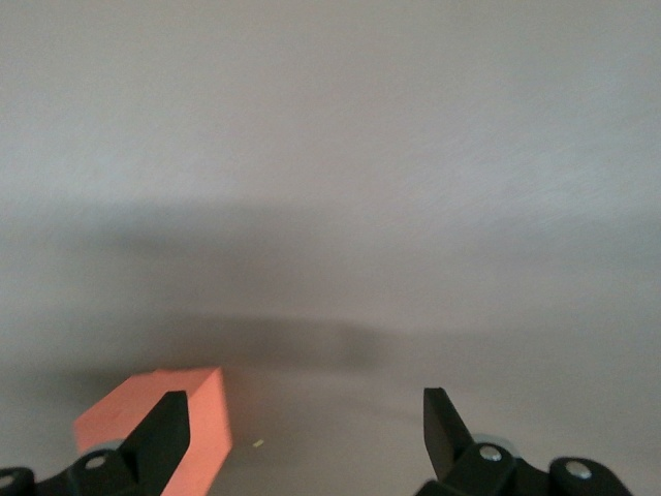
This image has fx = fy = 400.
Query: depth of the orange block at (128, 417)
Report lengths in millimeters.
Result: 220 millimeters
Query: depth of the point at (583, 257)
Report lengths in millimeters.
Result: 247 millimeters
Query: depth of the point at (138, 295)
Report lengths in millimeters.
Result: 270 millimeters
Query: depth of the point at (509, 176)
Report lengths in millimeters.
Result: 245 millimeters
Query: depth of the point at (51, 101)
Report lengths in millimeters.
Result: 257 millimeters
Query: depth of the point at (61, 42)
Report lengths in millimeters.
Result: 252 millimeters
